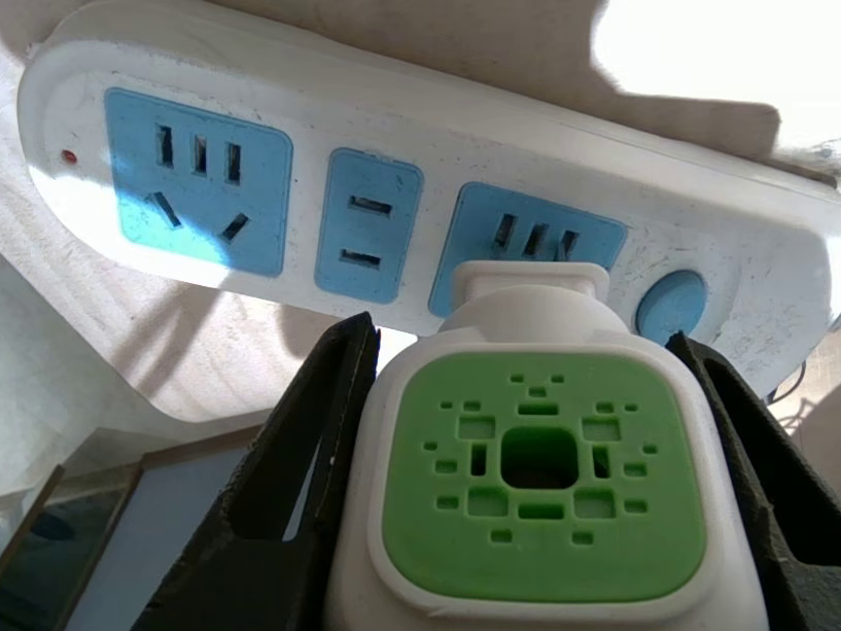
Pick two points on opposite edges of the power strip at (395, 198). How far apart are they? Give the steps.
Real size ~ 18.9 cm
Edges: (19, 92), (831, 322)
Size in pixels = sqrt((831 - 19)**2 + (322 - 92)**2) = 844 px
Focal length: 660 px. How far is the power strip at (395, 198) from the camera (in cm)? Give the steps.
Depth = focal length * real size / size in pixels = 660 * 18.9 / 844 = 14.8 cm
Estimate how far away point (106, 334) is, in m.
0.214
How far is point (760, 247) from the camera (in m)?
0.149
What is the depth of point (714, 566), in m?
0.071
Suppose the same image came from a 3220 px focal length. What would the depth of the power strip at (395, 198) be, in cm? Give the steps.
Depth = focal length * real size / size in pixels = 3220 * 18.9 / 844 = 72.1 cm
